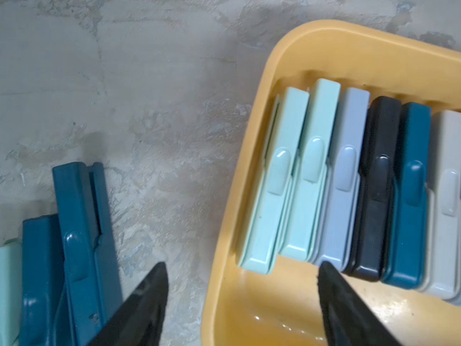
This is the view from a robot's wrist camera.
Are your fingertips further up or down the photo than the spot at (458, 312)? up
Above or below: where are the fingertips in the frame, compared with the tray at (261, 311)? above
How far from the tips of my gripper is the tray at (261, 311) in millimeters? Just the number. 129
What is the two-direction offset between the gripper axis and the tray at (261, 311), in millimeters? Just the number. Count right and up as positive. [11, -118]
